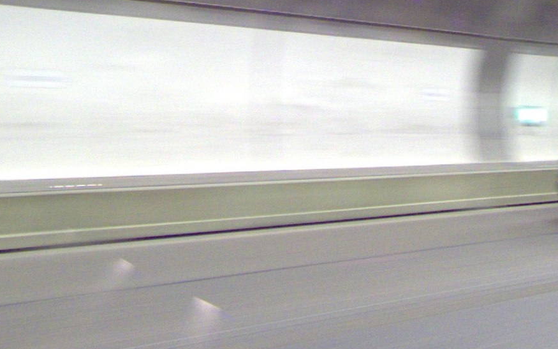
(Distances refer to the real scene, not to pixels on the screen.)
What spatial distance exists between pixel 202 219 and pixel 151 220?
0.61 metres

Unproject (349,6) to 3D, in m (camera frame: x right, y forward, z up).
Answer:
(1.58, 13.86, 3.65)

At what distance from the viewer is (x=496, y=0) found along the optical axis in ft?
51.5

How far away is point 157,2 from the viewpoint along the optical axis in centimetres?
1195

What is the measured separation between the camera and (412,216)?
856 cm

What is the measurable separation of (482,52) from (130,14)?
31.3 ft

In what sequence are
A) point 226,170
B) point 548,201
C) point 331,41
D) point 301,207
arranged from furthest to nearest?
point 331,41 > point 226,170 > point 301,207 > point 548,201

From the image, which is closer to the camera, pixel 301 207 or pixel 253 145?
pixel 301 207

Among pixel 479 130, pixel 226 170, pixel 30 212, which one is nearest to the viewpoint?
pixel 30 212

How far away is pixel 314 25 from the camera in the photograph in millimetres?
13798

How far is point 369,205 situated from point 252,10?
239 inches

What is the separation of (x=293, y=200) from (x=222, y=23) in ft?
19.8

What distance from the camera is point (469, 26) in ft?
51.9

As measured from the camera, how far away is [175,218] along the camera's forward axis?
7.18 m

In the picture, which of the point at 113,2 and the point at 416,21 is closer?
the point at 113,2

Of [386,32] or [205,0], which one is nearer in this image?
[205,0]

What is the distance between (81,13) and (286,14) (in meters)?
4.24

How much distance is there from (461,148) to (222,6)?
7.58 m

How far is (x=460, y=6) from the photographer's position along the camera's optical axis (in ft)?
50.3

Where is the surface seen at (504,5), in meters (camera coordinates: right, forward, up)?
(5.91, 15.90, 4.24)

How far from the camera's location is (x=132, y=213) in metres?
6.89

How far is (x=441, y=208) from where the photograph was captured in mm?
9116

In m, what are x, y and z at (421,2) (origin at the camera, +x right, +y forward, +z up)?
(3.44, 14.71, 3.98)
